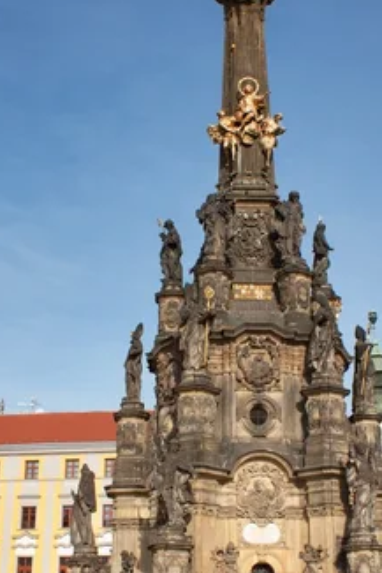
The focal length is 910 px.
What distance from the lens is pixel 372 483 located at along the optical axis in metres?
23.8

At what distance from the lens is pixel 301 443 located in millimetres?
25855

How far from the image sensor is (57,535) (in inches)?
1995

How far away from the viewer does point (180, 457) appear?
976 inches

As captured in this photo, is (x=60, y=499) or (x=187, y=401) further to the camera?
(x=60, y=499)

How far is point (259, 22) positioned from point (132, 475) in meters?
17.0

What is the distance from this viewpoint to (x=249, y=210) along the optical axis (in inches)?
1187

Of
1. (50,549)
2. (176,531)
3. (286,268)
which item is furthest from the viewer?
(50,549)

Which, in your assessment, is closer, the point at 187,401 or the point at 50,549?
the point at 187,401

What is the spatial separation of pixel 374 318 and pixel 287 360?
56.3ft

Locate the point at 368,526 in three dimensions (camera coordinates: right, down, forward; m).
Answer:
(4.66, 6.27, 23.40)

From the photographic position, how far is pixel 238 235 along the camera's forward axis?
2955cm

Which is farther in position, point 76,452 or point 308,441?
point 76,452

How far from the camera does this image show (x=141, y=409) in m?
29.3

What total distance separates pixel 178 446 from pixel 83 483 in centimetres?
439

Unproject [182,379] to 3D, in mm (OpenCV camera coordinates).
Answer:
(-251, 2690, 26119)

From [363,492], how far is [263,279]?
26.2ft

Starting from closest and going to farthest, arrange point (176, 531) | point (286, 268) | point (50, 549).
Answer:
point (176, 531) < point (286, 268) < point (50, 549)

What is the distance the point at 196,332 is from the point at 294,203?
615 cm

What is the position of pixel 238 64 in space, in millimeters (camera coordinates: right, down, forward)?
(1702, -7865, 32731)

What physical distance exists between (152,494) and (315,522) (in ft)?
15.3

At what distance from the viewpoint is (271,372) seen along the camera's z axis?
2660 cm

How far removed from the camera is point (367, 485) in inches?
930
